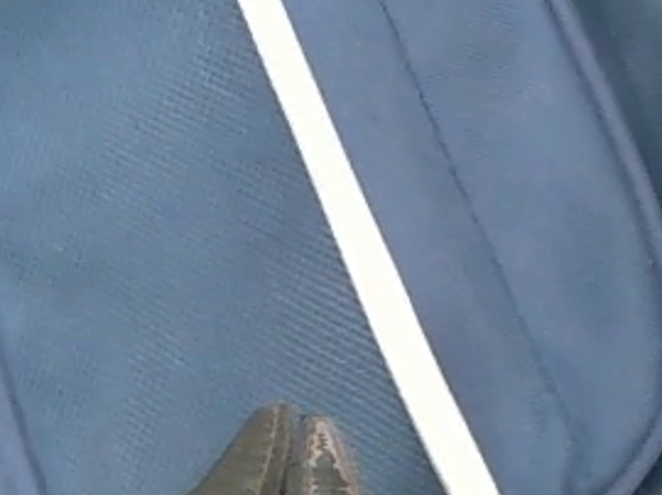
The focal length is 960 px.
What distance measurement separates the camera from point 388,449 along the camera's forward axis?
0.617 feet

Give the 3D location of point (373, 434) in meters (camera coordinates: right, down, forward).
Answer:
(0.009, 0.037, 0.189)

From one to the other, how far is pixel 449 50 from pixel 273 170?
0.044m

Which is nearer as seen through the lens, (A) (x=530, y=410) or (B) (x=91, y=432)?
(A) (x=530, y=410)

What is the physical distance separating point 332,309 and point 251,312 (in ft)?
0.062

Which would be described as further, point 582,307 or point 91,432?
point 91,432

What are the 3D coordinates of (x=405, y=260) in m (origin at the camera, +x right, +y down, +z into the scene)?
(0.015, 0.003, 0.189)

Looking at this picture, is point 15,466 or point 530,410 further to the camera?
point 15,466

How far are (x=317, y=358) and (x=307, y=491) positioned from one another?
0.086 meters

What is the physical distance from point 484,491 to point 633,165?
6.8 cm

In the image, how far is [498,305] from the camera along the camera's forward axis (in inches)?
7.21

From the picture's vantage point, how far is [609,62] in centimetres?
20.0

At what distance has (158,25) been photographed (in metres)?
0.225

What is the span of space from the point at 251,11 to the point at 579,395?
108 mm

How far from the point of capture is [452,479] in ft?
0.594

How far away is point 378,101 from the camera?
0.646ft

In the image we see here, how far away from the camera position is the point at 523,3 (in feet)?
0.634

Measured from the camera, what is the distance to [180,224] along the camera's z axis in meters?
0.215

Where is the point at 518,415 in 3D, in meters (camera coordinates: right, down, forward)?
(0.036, 0.032, 0.179)

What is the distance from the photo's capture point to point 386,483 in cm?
18.8
